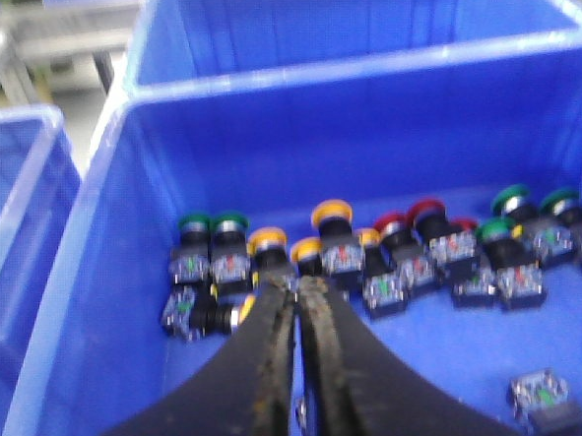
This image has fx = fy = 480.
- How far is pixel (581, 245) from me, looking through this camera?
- 0.414 m
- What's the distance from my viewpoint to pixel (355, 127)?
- 0.436 m
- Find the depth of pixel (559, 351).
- 0.383 m
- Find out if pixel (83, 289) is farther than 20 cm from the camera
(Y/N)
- Y
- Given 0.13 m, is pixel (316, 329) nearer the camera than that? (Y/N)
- Y
